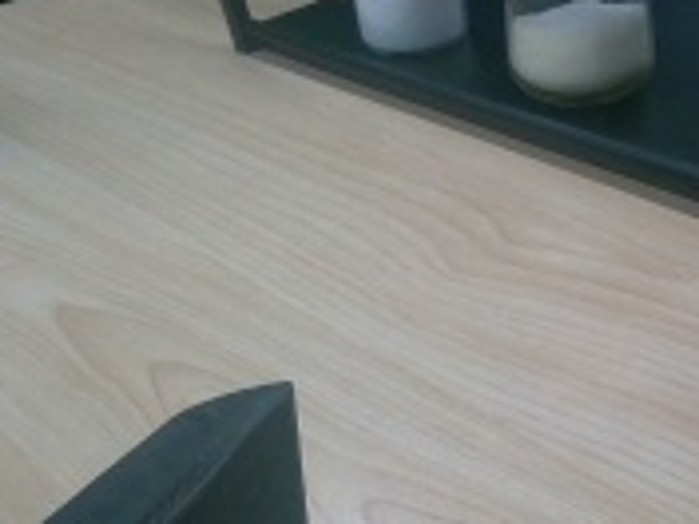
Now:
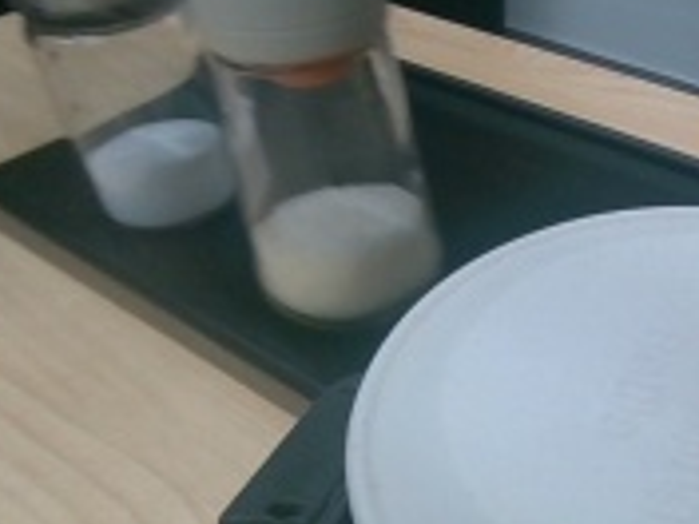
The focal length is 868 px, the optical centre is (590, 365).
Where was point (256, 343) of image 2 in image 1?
[510, 112]
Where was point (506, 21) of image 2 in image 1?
hidden
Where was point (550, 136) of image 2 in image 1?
out of view
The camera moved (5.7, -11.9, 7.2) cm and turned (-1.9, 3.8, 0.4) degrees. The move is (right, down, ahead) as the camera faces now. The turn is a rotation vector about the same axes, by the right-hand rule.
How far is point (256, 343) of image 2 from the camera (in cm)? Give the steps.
Same point in image 1: (510, 112)
Lens distortion: small
Corrected for the turn = (510, 112) rotated by (1.9, -3.8, -0.4) degrees = (448, 79)
Shift in y = 79 − 343 = -264 px
Pixels from centre = 79 − 365 = -286 px
Depth = (focal length × move down − pixels from centre × move ahead) ÷ shift = (868 × (-11.9) − (-286) × 7.2) ÷ (-264) = (-10329.2 − (-2059.2)) ÷ (-264) = -8270 ÷ (-264) = 31.3 cm
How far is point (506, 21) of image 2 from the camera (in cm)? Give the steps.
Same point in image 1: hidden, so can't triangulate
Depth ≈ 194.9 cm
